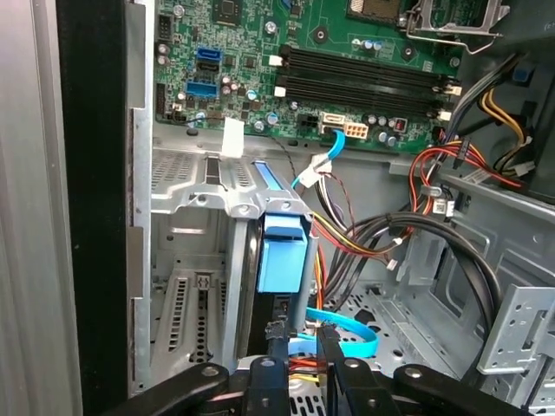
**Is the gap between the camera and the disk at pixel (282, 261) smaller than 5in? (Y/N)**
N

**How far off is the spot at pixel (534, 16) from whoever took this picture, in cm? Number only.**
23.6

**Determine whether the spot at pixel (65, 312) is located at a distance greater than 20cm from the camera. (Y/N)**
Y

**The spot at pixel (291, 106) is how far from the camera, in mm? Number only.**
267

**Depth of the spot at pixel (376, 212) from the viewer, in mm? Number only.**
345

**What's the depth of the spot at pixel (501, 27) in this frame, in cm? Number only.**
26.2

